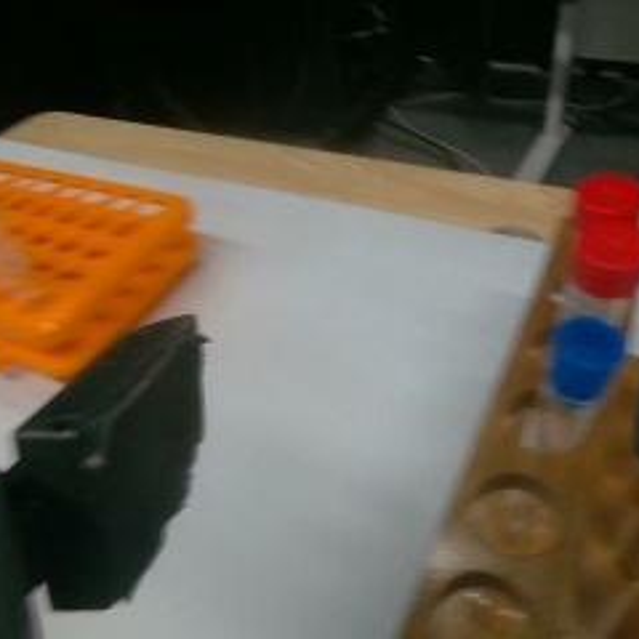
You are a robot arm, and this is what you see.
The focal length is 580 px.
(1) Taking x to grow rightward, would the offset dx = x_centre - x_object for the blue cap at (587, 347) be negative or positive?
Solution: negative
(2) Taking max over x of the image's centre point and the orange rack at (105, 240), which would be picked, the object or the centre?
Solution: the centre
